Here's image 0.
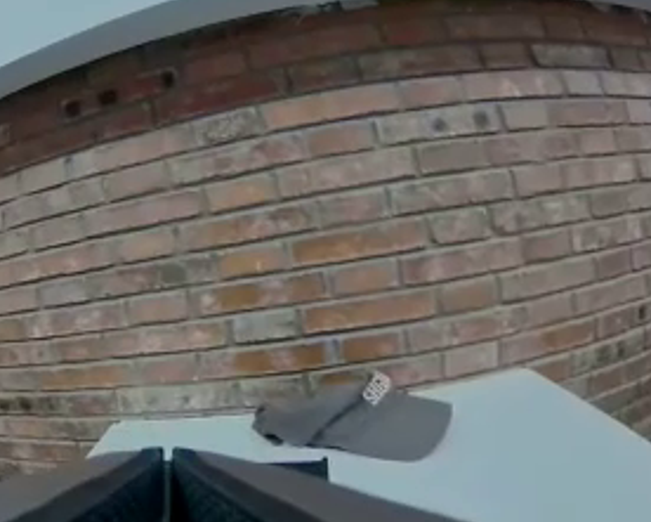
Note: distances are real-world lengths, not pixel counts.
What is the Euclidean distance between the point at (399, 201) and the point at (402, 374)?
I get 30.1 centimetres.
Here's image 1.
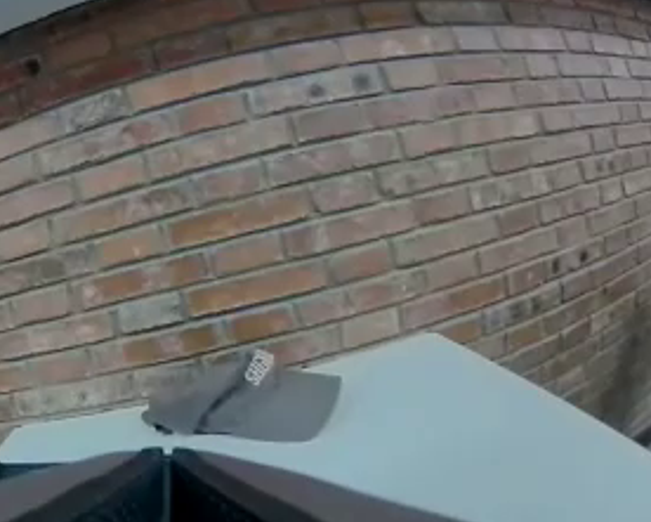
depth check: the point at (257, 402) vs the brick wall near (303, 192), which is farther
The brick wall near (303, 192) is further.
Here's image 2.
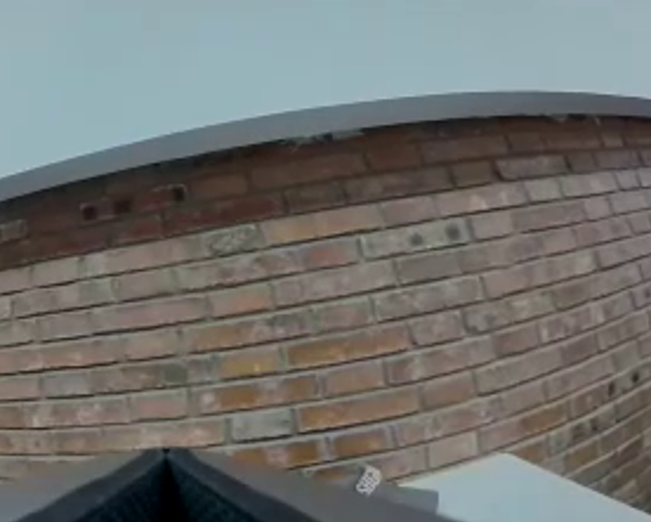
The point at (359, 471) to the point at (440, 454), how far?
Around 24.8 centimetres, point to point.
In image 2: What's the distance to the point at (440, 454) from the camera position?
The camera is 70.0 centimetres from the point at (440, 454).
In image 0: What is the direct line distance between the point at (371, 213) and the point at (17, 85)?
The distance is about 69.0 centimetres.
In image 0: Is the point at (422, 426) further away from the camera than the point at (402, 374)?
no
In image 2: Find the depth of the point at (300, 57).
Roughly 63.7 centimetres.
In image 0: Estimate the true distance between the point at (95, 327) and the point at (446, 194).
That's roughly 68.7 centimetres.
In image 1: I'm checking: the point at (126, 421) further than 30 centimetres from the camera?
yes
